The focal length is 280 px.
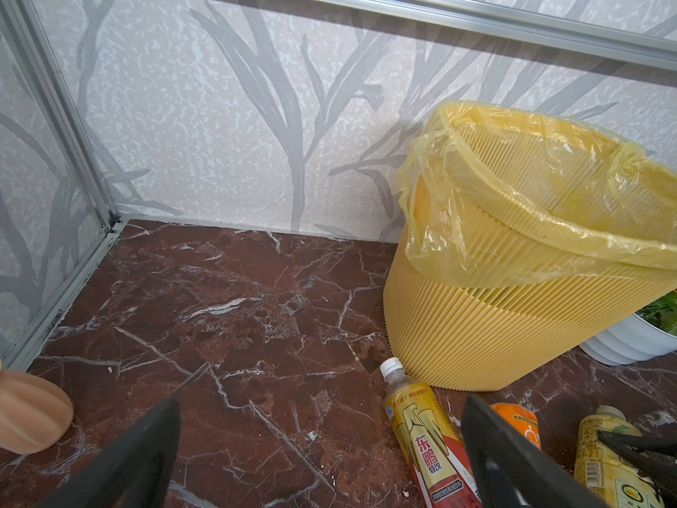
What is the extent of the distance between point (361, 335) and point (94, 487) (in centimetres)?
43.0

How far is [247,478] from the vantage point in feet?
1.04

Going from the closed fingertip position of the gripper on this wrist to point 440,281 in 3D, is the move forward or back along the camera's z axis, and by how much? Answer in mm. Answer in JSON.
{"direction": "forward", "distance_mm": 201}

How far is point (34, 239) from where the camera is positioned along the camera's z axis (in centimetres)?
42.0

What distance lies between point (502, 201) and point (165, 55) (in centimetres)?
48.8

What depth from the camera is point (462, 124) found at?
393 mm

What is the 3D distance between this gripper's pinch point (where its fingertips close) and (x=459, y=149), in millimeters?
253

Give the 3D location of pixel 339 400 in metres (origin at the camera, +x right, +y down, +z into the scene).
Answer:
(0.000, 0.189, 0.396)

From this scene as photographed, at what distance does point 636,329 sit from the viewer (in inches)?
17.95

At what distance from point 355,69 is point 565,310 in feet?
1.33

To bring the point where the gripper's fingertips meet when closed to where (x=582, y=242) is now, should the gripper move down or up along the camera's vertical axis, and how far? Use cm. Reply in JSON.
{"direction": "up", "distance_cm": 5.8}

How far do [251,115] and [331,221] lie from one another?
0.846 ft

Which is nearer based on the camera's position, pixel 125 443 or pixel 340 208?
pixel 125 443

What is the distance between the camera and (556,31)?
420mm

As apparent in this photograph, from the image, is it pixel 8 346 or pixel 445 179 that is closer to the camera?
pixel 445 179

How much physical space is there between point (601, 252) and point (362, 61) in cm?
38.5

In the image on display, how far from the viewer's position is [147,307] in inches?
16.89

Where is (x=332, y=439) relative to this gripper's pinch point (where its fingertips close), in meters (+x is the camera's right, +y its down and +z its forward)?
(-0.001, 0.169, 0.268)

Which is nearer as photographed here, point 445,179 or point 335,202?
point 445,179

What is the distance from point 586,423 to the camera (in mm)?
415

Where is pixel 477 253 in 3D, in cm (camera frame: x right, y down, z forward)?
(12.1, 0.0, 26.0)

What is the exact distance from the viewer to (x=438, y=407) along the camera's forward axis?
1.148ft

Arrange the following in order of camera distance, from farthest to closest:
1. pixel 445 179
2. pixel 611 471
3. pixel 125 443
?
pixel 611 471, pixel 445 179, pixel 125 443

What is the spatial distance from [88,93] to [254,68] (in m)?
0.27

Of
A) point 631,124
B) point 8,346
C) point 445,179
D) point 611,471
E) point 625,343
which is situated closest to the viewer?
point 445,179

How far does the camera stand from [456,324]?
0.33m

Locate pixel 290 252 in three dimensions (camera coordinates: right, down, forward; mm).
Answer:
(-99, -2, 568)
